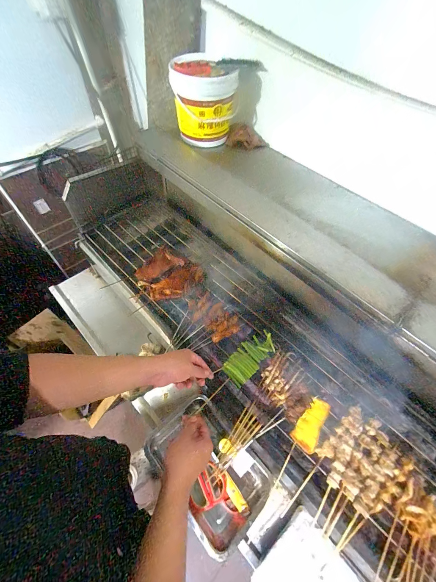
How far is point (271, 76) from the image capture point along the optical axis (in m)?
0.77

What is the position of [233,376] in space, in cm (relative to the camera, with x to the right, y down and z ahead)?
(3.9, 20.9, 59.5)

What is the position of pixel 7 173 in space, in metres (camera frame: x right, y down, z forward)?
(-0.928, -0.519, 1.074)

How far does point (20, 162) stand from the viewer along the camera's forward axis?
106.4 centimetres

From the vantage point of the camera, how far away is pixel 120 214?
96.6cm

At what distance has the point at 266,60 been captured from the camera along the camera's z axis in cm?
73.9

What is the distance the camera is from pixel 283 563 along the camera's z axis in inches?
21.85

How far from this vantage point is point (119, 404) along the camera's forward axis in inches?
50.91

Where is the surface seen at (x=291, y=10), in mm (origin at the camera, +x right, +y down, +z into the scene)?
(189, -727, 631)

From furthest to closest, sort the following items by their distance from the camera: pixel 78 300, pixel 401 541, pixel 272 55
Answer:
pixel 78 300, pixel 272 55, pixel 401 541

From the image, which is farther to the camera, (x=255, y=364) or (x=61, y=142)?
(x=61, y=142)

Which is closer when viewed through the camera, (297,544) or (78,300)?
(297,544)

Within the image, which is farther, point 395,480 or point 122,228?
point 122,228

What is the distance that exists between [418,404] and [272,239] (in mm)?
552

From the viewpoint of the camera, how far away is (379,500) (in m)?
0.48

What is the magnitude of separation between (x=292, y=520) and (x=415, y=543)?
24.9 cm

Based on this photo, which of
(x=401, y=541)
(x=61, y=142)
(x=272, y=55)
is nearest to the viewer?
(x=401, y=541)

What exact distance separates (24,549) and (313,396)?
2.052ft

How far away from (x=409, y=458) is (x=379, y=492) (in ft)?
0.35

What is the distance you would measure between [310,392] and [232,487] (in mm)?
316

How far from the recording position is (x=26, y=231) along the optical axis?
4.111 feet

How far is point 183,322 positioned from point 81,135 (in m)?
1.15

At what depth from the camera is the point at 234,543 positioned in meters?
0.56
